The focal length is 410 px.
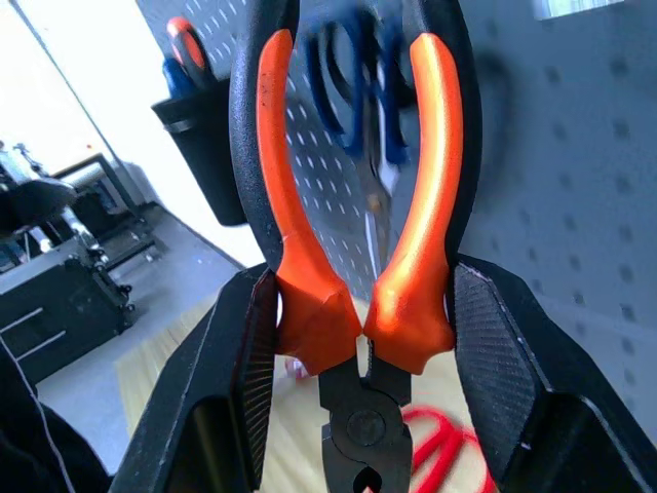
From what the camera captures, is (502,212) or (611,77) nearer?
(611,77)

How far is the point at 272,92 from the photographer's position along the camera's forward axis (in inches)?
3.41

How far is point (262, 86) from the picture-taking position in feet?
0.282

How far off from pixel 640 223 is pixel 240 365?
0.632 ft

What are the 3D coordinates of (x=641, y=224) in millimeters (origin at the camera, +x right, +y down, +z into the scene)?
(141, -10, 177)

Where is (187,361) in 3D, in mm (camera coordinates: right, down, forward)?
(-23, 19, 66)

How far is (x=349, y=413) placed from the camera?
93 mm

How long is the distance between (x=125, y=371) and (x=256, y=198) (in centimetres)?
57.8

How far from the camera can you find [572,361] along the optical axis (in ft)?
0.203

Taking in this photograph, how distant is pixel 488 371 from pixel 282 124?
6.5 cm

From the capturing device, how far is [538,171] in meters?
0.201

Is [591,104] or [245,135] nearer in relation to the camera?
[245,135]

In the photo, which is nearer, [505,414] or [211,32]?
[505,414]

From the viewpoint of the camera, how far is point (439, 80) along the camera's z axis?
86 millimetres

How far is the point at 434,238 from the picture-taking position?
3.41 inches

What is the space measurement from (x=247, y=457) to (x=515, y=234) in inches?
8.46

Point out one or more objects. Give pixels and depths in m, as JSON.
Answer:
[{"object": "handles", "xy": [297, 226], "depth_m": 0.087}]

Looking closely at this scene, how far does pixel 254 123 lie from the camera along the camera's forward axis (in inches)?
3.38
